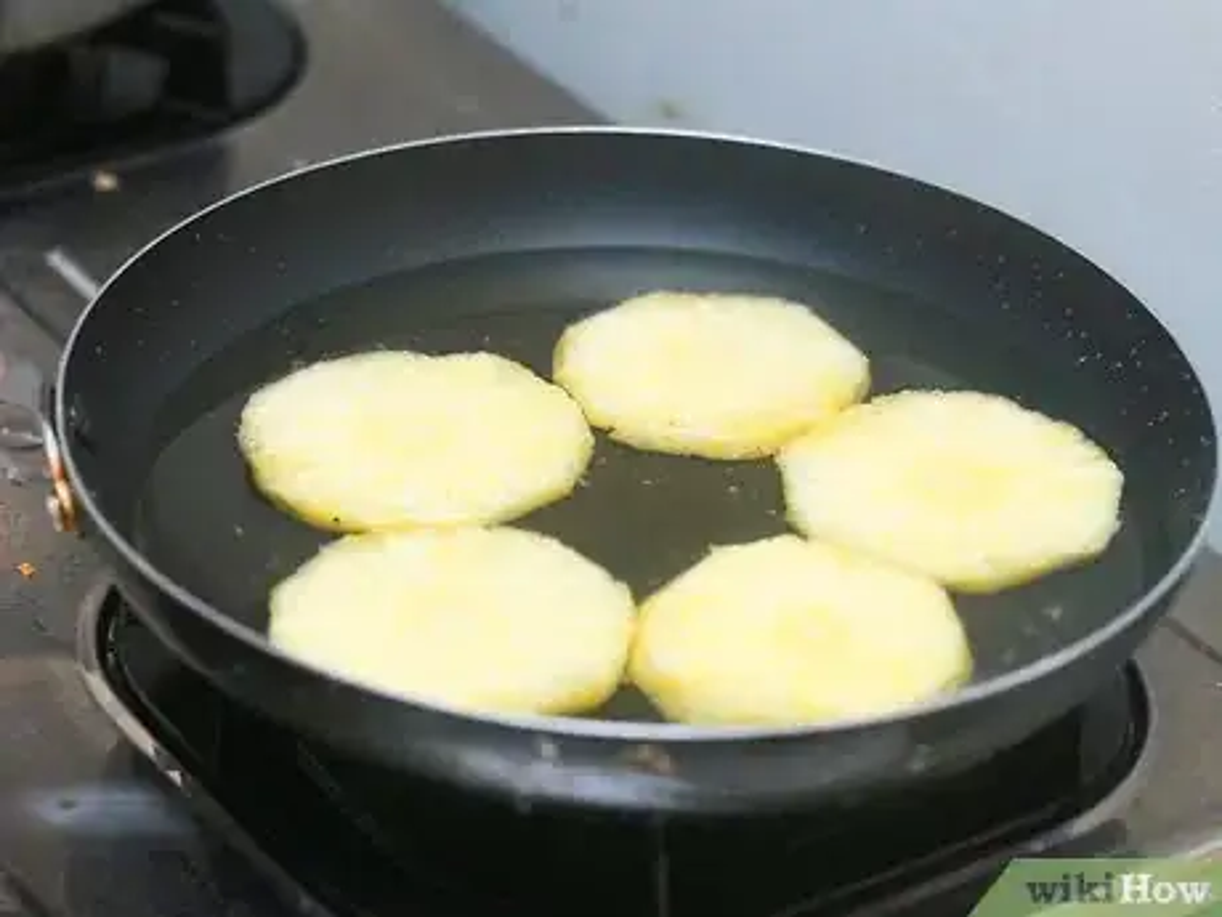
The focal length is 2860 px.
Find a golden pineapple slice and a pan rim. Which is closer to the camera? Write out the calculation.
Golden pineapple slice: at (460, 620), depth ≈ 72.0 cm
Pan rim: at (628, 724), depth ≈ 64.2 cm
Comparison: 64.2 < 72.0
Closer: pan rim
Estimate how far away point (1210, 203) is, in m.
0.858
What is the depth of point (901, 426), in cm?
80.5
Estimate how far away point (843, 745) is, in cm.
63.1
